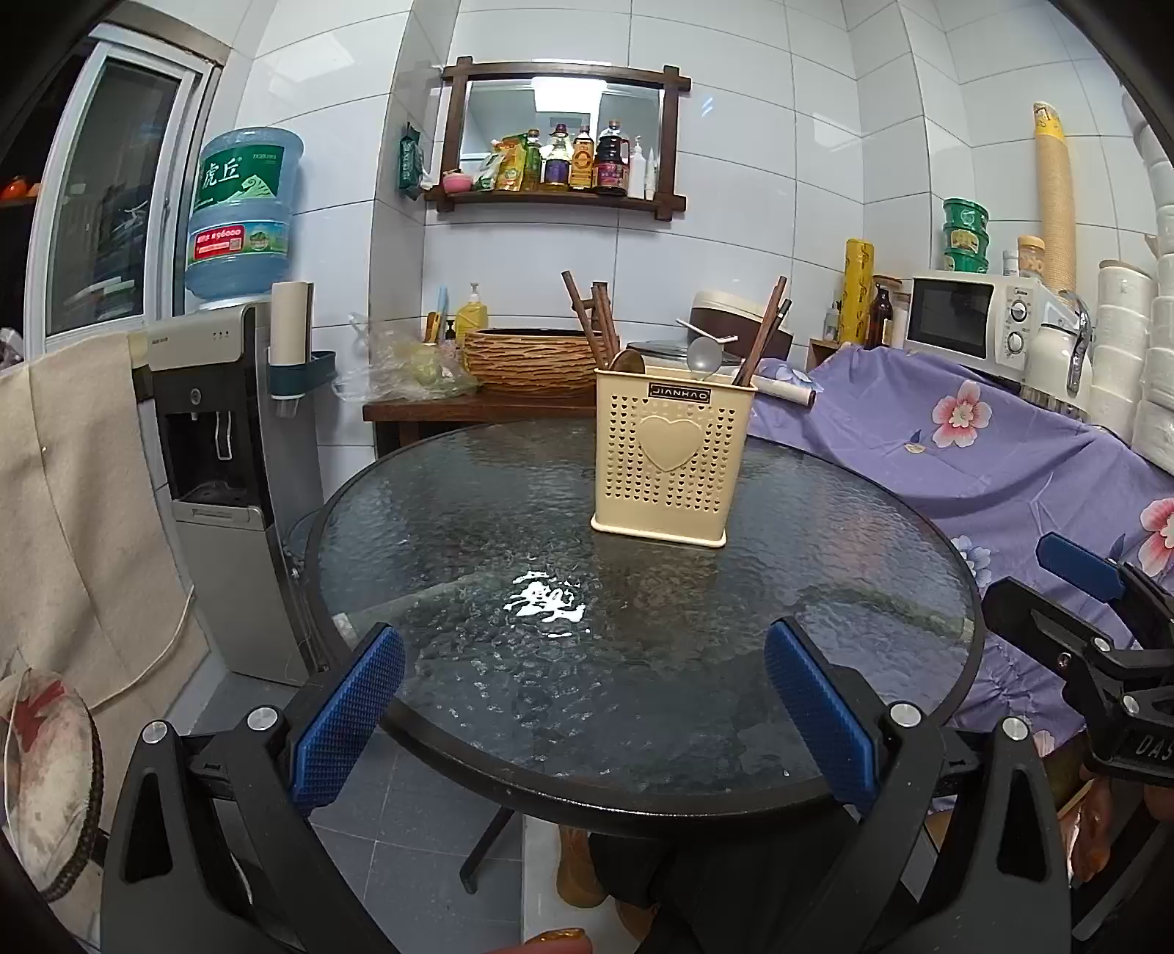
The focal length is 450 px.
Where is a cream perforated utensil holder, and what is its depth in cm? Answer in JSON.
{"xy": [672, 459], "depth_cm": 39.8}
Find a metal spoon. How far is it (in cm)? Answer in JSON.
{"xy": [706, 353], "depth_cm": 41.6}
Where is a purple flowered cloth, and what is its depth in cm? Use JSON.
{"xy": [954, 441], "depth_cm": 70.0}
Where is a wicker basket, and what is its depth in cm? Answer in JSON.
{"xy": [529, 360], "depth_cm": 93.7}
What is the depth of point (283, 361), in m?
0.709
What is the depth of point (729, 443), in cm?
38.1
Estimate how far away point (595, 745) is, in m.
0.216
